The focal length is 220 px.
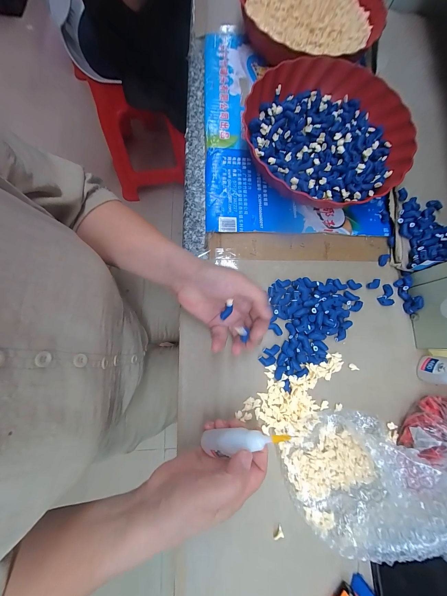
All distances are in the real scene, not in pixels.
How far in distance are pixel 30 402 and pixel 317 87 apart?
1.819 feet

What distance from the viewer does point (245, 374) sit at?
28.4cm

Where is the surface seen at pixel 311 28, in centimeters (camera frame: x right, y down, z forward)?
(16.2, -49.8, 41.1)

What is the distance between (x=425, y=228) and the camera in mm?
310

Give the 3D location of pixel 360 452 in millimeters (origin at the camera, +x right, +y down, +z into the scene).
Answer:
(166, 187, 269)

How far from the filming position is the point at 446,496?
0.643 feet

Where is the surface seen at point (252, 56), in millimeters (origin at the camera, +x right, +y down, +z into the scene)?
(54, -445, 409)

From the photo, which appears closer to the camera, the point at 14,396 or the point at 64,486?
the point at 14,396

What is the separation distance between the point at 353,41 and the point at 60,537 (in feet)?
2.64

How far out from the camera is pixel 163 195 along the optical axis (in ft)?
3.89

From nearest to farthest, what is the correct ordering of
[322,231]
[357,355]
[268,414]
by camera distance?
[268,414], [357,355], [322,231]

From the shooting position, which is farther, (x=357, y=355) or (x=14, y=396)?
(x=357, y=355)

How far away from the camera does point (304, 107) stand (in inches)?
13.27

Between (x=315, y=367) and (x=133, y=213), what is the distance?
0.30 m

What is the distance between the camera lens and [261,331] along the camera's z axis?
0.24 meters

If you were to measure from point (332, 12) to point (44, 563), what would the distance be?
84.5 centimetres

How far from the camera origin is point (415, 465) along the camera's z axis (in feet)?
0.70

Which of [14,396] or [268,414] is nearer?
[14,396]

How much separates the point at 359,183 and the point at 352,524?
40.8cm

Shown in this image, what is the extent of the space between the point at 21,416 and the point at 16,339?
0.06 metres

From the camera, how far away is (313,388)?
285 mm

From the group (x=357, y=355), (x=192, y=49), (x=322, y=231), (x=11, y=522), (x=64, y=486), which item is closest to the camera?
(x=11, y=522)

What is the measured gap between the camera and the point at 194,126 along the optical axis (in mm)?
373
